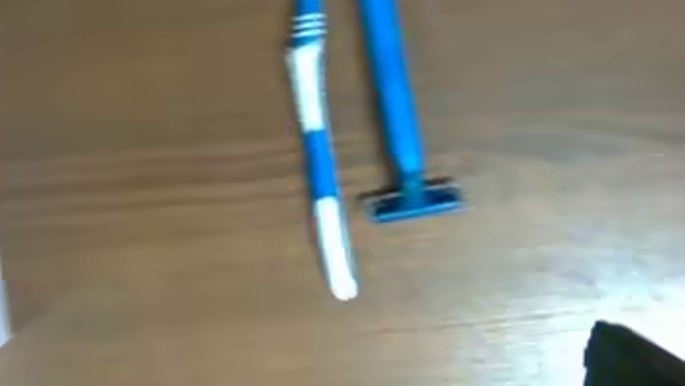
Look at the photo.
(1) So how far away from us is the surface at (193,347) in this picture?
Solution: 32.0 cm
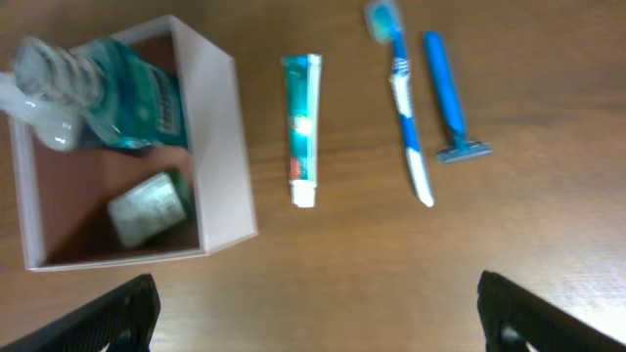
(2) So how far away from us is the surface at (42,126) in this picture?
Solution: 27.3 cm
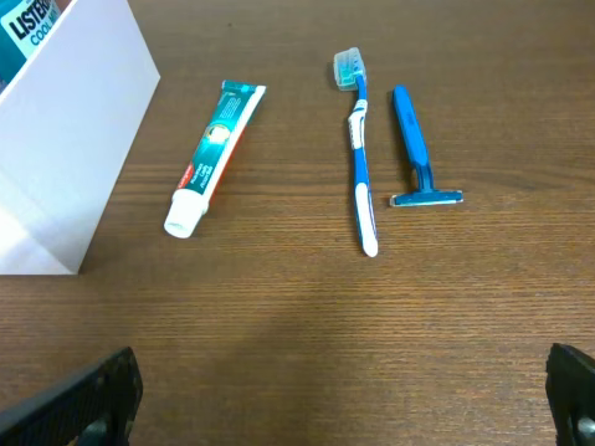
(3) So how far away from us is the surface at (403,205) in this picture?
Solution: 24.9 cm
